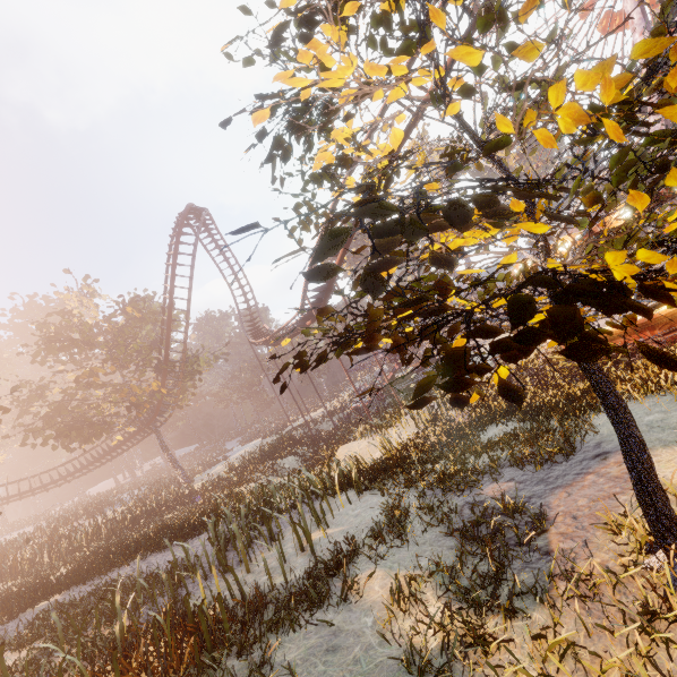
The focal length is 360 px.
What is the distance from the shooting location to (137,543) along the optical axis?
47.8ft

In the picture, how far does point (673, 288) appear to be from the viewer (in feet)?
5.19

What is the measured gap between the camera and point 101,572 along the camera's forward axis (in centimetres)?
1219

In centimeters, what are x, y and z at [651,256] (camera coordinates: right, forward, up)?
(136, 155, 35)

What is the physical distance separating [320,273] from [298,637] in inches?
215

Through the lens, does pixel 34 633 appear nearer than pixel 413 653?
No

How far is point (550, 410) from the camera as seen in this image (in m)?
9.89

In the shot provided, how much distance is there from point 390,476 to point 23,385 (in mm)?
33838

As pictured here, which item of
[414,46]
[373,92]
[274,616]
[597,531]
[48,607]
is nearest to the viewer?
[414,46]

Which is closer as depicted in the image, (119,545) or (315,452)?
(119,545)

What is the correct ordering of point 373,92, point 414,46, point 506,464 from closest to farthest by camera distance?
point 414,46 → point 373,92 → point 506,464

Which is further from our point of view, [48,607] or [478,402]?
[478,402]

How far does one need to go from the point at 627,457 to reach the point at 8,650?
13.6 m

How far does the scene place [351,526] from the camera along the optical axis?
8011 millimetres

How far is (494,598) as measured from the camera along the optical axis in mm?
4114

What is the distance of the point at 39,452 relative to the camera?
203 feet

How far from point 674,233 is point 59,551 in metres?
28.1

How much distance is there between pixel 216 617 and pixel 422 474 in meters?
5.30

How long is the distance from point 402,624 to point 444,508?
9.76 feet

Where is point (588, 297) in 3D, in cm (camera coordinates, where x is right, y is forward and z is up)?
(102, 147, 17)

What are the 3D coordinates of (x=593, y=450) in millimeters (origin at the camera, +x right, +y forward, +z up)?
(4690, 6600, -2050)

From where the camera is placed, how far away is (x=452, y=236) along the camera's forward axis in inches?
104

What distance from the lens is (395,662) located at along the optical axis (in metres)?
3.94
